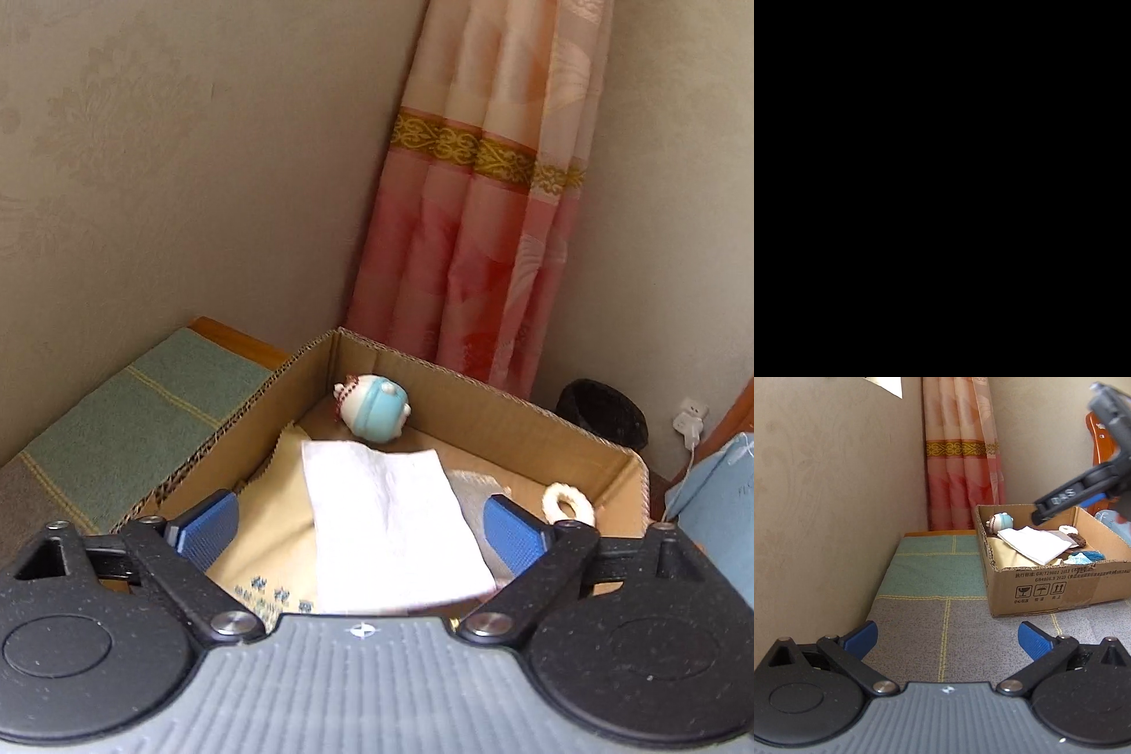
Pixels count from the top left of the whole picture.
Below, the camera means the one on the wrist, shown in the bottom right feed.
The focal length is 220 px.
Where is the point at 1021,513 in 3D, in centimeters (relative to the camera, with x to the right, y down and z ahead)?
(17.2, -11.5, 44.0)

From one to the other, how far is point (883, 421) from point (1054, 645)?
46.0 cm

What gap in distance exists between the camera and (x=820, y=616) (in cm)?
20.5

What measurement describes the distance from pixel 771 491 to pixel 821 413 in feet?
0.40

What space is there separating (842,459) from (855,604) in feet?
0.66

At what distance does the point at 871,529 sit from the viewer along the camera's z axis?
1.138 feet

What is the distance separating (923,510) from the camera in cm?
78.5

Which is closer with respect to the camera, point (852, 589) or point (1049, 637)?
point (1049, 637)

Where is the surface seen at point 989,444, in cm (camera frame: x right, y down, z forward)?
(18.3, -48.2, 74.5)

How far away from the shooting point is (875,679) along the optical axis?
6.4 cm

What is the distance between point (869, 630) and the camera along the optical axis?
12.3 centimetres

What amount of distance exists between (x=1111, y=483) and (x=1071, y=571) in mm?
123

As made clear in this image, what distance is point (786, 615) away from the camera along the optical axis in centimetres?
15.5

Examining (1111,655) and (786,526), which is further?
(786,526)

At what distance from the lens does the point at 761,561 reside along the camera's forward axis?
12.9 cm

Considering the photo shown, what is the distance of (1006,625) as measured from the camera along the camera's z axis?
0.26m
